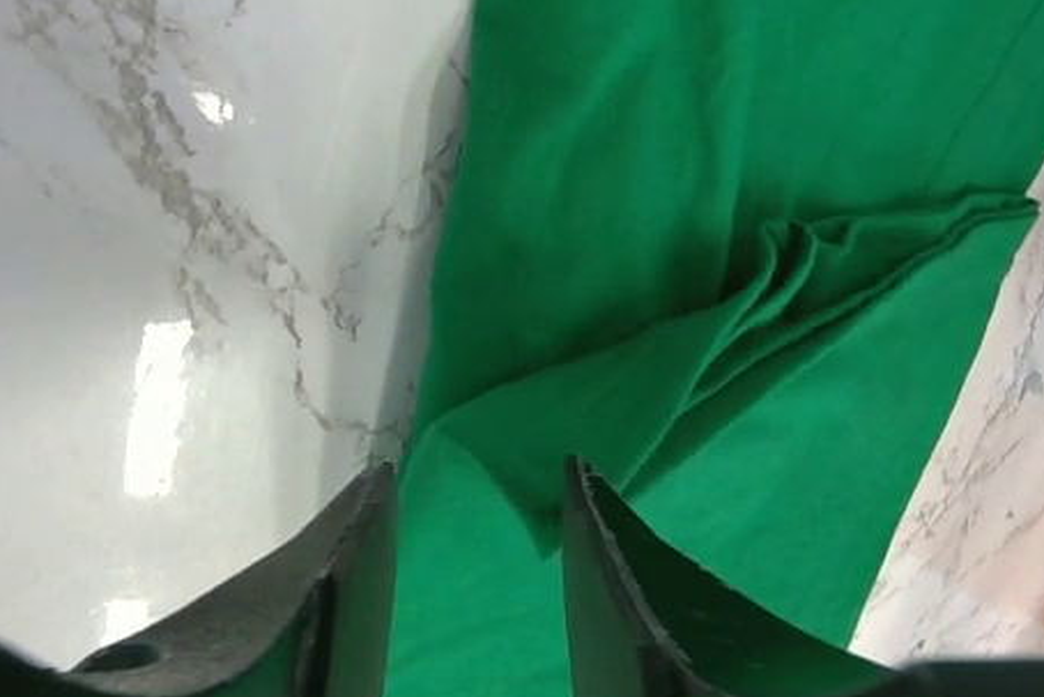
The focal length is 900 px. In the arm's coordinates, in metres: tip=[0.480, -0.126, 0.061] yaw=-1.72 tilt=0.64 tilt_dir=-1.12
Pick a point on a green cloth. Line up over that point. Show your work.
Green cloth: at (785, 51)
Where the gripper would land: (357, 361)
Error right in the picture ≈ 0.107 m
Error up in the picture ≈ 0.049 m
Picture right, in the arm's axes = (cos(yaw), sin(yaw)) = (cos(-1.72), sin(-1.72)) = (-0.149, -0.989)
Picture up, in the arm's axes = (-sin(yaw), cos(yaw)) = (0.989, -0.149)
Move = error right × picture right + error up × picture up = 0.107 × (-0.149, -0.989) + 0.049 × (0.989, -0.149) = (0.033, -0.113) m
Target = tip + move = (0.480, -0.126) + (0.033, -0.113) = (0.513, -0.239) m
Distance to move = √(0.033² + (-0.113)²) = 0.118 m
Lined up before the move (within 0.02 m)? 0.118 ≥ 0.02, so no
